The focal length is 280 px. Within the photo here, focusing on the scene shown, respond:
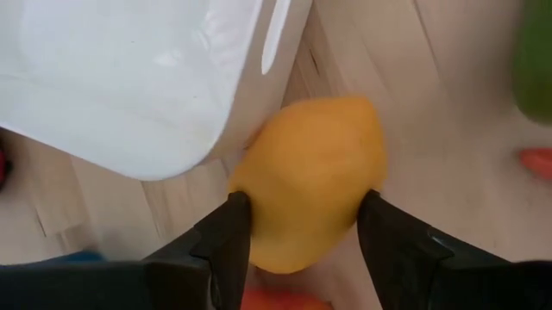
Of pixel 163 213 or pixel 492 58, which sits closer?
pixel 492 58

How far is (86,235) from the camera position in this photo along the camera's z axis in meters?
0.179

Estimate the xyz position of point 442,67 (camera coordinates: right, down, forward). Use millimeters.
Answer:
(79, -43, 133)

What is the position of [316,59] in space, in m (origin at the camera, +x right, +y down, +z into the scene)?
(0.020, -0.051, 0.145)

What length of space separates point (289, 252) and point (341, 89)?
87 millimetres

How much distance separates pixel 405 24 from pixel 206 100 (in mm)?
106

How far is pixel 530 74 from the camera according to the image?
0.102 meters

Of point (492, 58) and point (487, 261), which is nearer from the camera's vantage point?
point (487, 261)

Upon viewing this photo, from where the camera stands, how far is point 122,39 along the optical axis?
0.527 feet

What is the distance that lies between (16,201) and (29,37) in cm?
10.9

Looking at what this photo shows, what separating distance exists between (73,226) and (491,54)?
0.841 ft

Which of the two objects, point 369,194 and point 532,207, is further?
point 532,207

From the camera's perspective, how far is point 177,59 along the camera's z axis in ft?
0.489

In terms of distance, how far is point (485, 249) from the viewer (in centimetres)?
13.3

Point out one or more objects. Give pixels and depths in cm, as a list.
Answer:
- lemon (308, 179): 9.0 cm
- white tray (129, 77): 15.8 cm

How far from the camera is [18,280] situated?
3.6 cm

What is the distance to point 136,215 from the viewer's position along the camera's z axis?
0.560 ft

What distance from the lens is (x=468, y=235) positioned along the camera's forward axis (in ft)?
0.440
